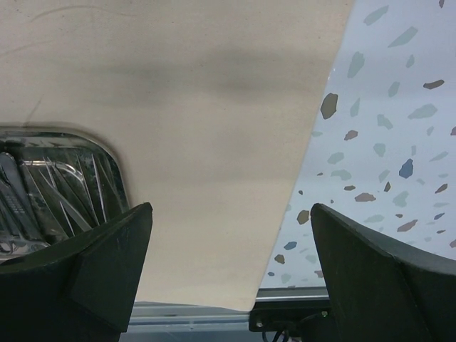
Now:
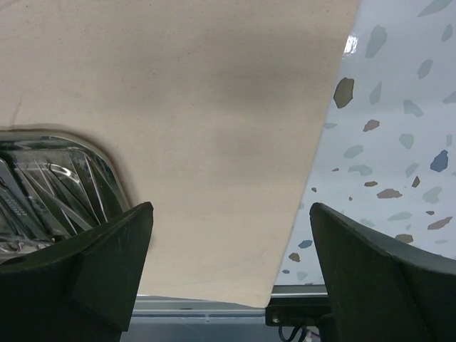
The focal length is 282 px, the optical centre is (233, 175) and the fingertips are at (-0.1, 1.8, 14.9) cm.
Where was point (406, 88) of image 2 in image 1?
[379, 104]
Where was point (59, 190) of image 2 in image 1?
[62, 188]
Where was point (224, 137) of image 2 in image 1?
[225, 141]
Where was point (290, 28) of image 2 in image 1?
[288, 49]
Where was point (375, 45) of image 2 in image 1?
[355, 68]
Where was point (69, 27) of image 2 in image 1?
[97, 36]
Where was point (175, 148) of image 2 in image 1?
[179, 149]
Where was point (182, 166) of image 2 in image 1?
[184, 167]
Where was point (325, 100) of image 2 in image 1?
[314, 111]
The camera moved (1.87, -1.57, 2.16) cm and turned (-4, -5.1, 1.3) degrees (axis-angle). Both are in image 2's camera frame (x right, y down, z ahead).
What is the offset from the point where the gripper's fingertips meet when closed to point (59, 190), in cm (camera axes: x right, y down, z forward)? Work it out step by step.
Same point in image 1: (62, 188)
Lens distortion: small
Without the rotation = (62, 188) rotated by (4, 5.1, -1.3) degrees = (95, 172)
Shift in x = 95 − 59 = 36 px
Pixels from centre = 95 − 233 = -138 px
Depth = (focal length × move right − pixels from centre × move ahead) / shift = (282 × 1.87 − (-138) × 2.16) / 36 = (527.34 − (-298.08)) / 36 = 825.42 / 36 = 22.9 cm
Right of the camera ≈ -14.3 cm
Down from the camera ≈ 1.2 cm
Offset = (right, down, depth) − fingertips = (-14.3, 1.2, 22.9) − (-0.1, 1.8, 14.9) = (-14.2, -0.6, 8.0) cm
Would closing now pinch that exact spot? no
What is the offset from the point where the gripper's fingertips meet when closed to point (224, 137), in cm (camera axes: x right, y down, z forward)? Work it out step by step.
Same point in image 1: (225, 141)
Lens distortion: small
Without the rotation = (225, 141) rotated by (4, 5.1, -1.3) degrees = (249, 121)
Shift in x = 249 − 224 = 25 px
Pixels from centre = 249 − 233 = 16 px
Depth = (focal length × move right − pixels from centre × move ahead) / shift = (282 × 1.87 − 16 × 2.16) / 25 = (527.34 − 34.56) / 25 = 492.78 / 25 = 19.7 cm
Right of the camera = (x − centre x) × depth / focal length = (224 − 233) × 19.7 / 282 = -0.6 cm
Down from the camera = (y − centre y) × depth / focal length = (137 − 175) × 19.7 / 282 = -2.7 cm
Offset = (right, down, depth) − fingertips = (-0.6, -2.7, 19.7) − (-0.1, 1.8, 14.9) = (-0.5, -4.5, 4.8) cm
Would closing now pinch that exact spot? no
